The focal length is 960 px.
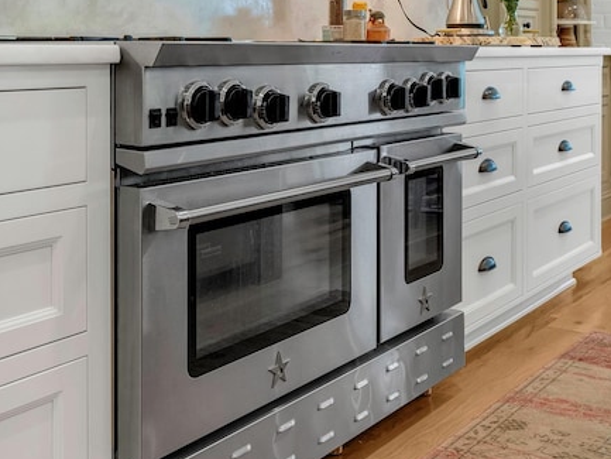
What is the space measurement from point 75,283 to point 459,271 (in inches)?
53.2

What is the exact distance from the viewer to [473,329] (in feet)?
9.39

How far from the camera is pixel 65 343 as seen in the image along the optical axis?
59.1 inches

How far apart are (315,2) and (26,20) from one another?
1168 mm

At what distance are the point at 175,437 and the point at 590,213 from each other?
255 cm

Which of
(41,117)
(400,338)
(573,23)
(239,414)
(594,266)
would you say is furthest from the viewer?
(573,23)

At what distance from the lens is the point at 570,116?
347cm

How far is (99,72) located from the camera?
1.52 meters

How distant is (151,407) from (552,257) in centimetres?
217

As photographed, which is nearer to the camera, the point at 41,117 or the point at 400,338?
the point at 41,117

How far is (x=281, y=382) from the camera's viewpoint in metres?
1.89

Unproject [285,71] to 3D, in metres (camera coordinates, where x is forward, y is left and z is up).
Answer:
(1.84, 0.04, 0.30)

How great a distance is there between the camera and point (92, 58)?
1478mm

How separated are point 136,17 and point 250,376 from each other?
1.07 meters

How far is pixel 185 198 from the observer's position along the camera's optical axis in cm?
162

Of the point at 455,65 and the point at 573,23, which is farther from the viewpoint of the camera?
the point at 573,23

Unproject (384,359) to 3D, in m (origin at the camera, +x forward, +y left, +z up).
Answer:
(2.25, -0.19, -0.31)

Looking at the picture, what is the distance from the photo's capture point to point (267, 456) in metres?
1.87

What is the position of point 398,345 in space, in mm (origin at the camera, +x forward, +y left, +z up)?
(2316, -225, -280)

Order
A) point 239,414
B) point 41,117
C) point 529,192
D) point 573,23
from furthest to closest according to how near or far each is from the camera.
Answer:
1. point 573,23
2. point 529,192
3. point 239,414
4. point 41,117

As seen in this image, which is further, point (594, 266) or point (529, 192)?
point (594, 266)

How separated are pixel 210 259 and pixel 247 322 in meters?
0.17

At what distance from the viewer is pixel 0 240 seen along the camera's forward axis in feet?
4.52
